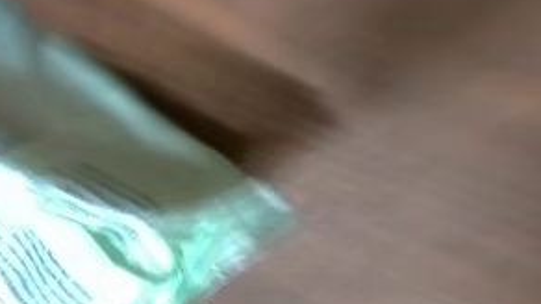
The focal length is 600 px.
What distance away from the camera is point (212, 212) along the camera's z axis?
5.77 inches

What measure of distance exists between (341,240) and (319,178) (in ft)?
0.056

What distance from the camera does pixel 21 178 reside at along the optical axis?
158 mm

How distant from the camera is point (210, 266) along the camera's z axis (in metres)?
0.159

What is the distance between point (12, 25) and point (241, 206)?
0.212ft

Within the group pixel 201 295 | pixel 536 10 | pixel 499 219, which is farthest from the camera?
pixel 201 295

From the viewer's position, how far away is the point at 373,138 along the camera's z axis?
125mm

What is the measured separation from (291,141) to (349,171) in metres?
0.014

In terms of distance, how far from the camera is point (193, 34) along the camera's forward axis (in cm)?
12.9

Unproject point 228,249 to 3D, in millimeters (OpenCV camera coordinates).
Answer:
(-9, 24, 154)

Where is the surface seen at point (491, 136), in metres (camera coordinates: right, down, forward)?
(0.044, -0.003, 0.115)

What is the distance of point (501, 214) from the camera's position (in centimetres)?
12.3

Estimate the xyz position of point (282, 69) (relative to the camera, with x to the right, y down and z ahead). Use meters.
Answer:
(0.003, -0.017, 0.125)

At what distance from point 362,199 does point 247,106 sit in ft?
0.106

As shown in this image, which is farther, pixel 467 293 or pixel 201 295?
pixel 201 295

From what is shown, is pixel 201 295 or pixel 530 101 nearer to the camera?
pixel 530 101

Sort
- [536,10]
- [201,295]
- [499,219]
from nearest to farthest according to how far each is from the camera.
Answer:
1. [536,10]
2. [499,219]
3. [201,295]

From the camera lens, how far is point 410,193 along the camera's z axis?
129 mm

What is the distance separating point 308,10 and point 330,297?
7.3 cm

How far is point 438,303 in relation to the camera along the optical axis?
0.141 m

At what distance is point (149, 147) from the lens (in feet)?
0.477

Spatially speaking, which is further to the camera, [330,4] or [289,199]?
[289,199]
